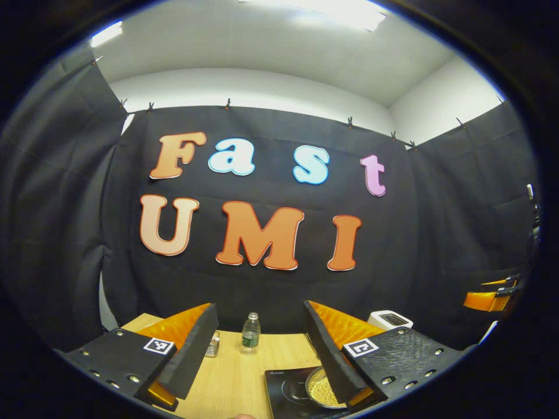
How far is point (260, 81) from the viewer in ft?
3.737

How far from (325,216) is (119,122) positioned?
1.273 metres

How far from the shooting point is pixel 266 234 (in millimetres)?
737

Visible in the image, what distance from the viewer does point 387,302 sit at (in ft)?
2.563

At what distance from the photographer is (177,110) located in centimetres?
76.6

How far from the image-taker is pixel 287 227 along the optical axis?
752 millimetres

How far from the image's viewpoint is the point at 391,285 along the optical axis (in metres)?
0.789

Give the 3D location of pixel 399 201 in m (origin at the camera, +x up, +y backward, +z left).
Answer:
(0.050, -0.851, -0.648)

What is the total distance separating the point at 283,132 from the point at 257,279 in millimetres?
753

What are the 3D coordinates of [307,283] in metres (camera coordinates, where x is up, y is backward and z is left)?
(-0.363, -0.743, -0.128)

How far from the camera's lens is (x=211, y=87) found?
106.6 cm

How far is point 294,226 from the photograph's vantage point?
0.756 meters

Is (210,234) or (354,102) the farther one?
(354,102)

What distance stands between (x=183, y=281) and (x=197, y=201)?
418 mm

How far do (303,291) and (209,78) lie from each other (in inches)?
69.39

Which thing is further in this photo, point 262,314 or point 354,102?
point 354,102
